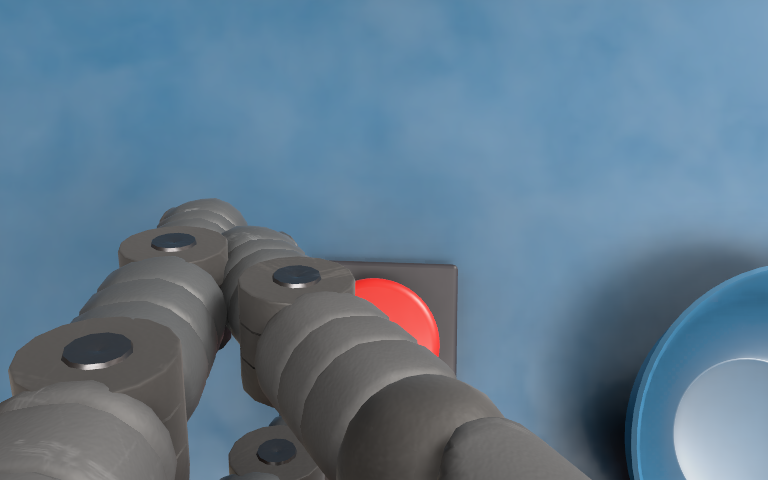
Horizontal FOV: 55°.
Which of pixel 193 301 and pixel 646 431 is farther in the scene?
pixel 646 431

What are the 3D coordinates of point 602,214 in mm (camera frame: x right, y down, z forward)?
(86, -10, 290)

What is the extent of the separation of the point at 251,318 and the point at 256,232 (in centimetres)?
2.5

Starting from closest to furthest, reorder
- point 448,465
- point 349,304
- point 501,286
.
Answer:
point 448,465 → point 349,304 → point 501,286

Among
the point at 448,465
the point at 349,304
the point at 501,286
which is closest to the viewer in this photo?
the point at 448,465

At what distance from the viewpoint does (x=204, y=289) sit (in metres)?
0.102

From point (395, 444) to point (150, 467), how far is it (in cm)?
2.3

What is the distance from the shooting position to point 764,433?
271 millimetres

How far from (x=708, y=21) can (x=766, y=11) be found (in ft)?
0.082

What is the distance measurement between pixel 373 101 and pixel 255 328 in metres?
0.209

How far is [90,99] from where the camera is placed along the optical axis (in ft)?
0.959

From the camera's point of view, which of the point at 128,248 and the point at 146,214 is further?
the point at 146,214

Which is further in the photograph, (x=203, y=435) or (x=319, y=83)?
(x=319, y=83)

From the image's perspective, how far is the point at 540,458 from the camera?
0.064 meters

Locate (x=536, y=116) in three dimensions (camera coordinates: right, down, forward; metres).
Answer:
(0.061, -0.050, 0.295)

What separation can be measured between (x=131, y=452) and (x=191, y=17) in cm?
26.1

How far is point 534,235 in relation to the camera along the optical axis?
288 millimetres

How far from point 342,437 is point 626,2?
0.277m

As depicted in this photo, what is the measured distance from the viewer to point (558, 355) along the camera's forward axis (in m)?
0.280

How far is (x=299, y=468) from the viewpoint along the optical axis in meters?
0.120

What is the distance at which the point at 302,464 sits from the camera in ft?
0.398

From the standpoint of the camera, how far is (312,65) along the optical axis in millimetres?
297

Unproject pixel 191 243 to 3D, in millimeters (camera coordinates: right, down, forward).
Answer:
(-29, 1, 111)
